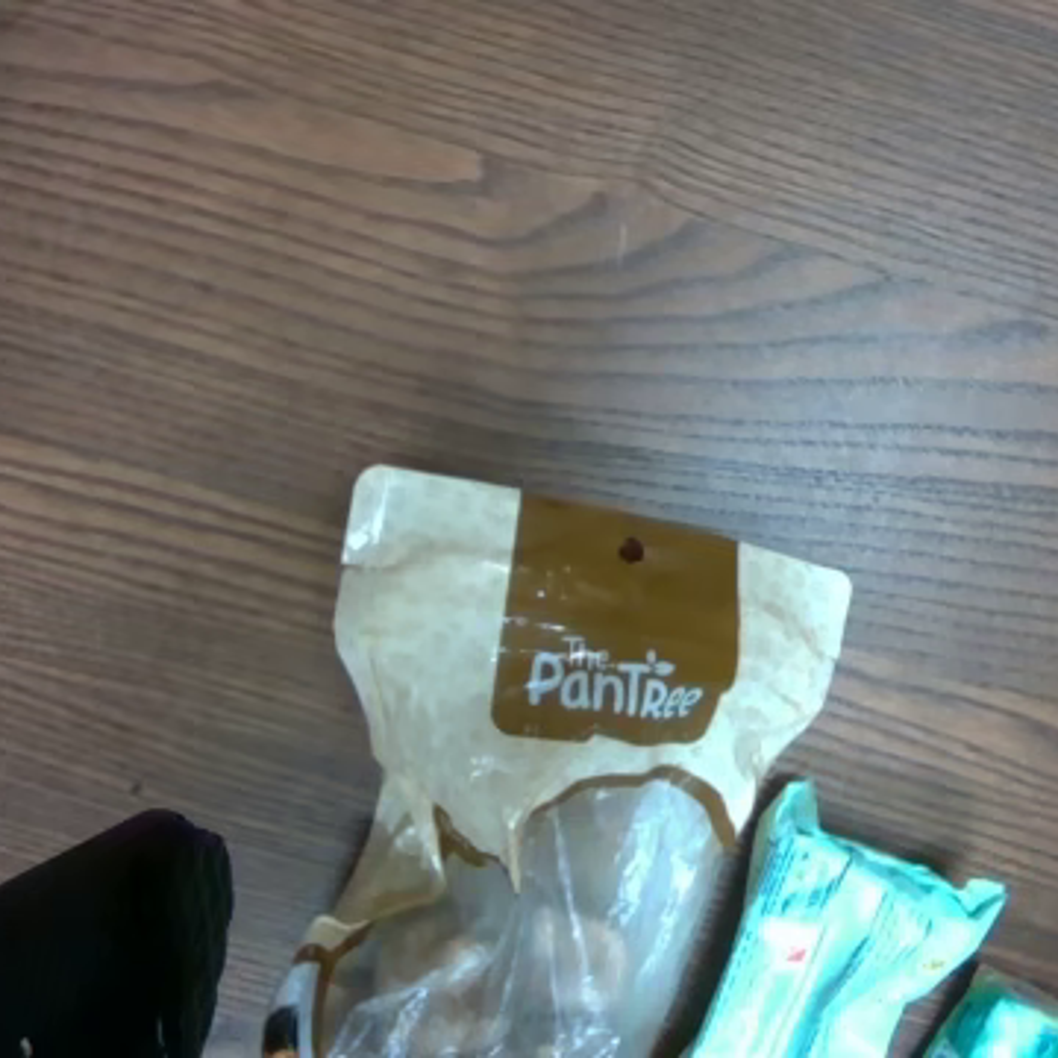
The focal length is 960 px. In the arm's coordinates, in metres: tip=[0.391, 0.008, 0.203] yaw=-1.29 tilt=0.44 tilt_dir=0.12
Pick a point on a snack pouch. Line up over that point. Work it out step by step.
Snack pouch: pixel (589, 648)
Spot straight below the gripper: (619, 647)
Error right in the image ~ -0.008 m
Error up in the image ~ 0.000 m
Image right, in the arm's axes = (cos(yaw), sin(yaw)) = (cos(-1.29), sin(-1.29)) = (0.277, -0.961)
Image up, in the arm's axes = (-sin(yaw), cos(yaw)) = (0.961, 0.277)
Move = error right * image right + error up * image up = -0.008 * (0.277, -0.961) + 0.000 * (0.961, 0.277) = (-0.002, 0.008) m
Goal = tip + move = (0.391, 0.008) + (-0.002, 0.008) = (0.389, 0.016) m
Distance to move = sqrt((-0.002)**2 + 0.008**2) = 0.008 m
Lined up before the move (within 0.02 m)? 0.008 < 0.02, so yes
